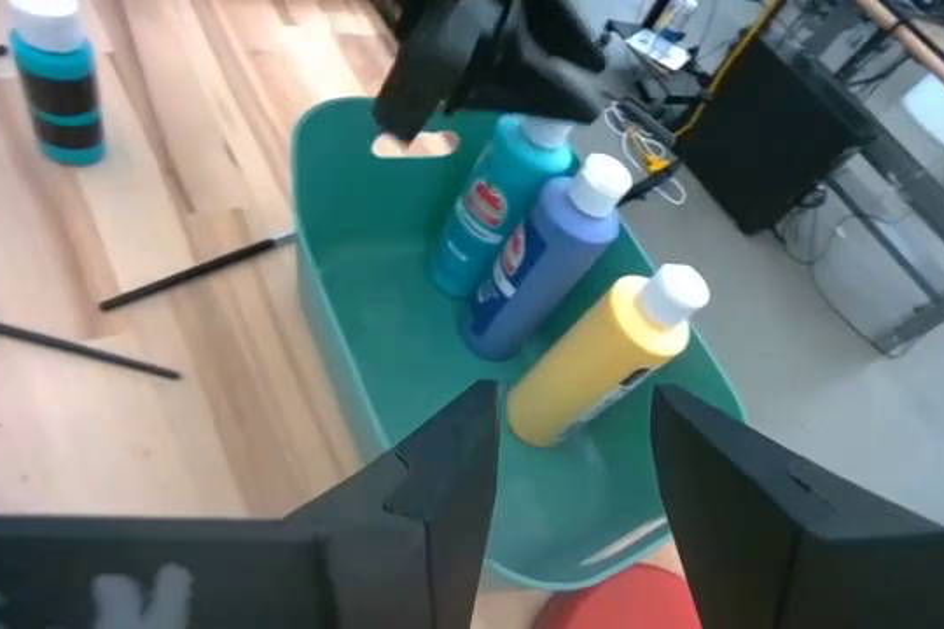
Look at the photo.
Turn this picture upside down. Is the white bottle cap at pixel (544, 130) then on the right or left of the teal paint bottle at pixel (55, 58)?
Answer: left
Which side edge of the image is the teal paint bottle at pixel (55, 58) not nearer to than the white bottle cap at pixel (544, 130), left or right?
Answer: right
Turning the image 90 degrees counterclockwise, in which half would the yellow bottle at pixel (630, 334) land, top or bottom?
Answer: top
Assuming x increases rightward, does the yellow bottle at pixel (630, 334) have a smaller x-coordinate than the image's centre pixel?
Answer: no
